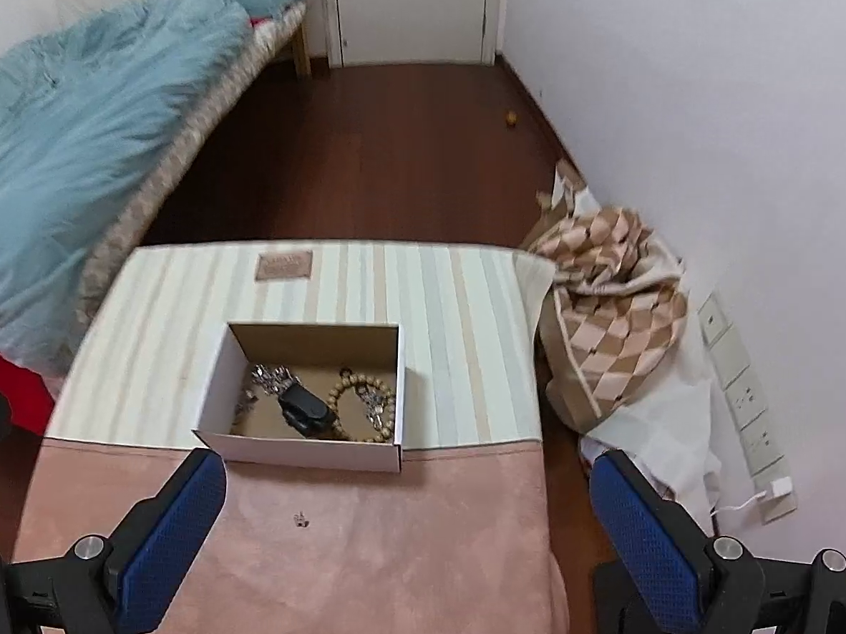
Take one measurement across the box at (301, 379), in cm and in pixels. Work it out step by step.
Actual size ≈ 13.5 cm
Endpoints: (297, 466), (304, 324)
Size in the image = √((304 - 297)² + (466 - 324)²) = 142 px
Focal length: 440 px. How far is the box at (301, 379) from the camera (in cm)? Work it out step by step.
Distance from the camera = focal length · actual size / size in the image = 440 · 13.5 / 142 = 41.8 cm
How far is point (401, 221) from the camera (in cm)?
131.2
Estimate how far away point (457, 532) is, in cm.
36.1
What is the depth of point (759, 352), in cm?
58.0
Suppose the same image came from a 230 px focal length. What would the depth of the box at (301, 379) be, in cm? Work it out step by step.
Distance from the camera = focal length · actual size / size in the image = 230 · 13.5 / 142 = 21.9 cm
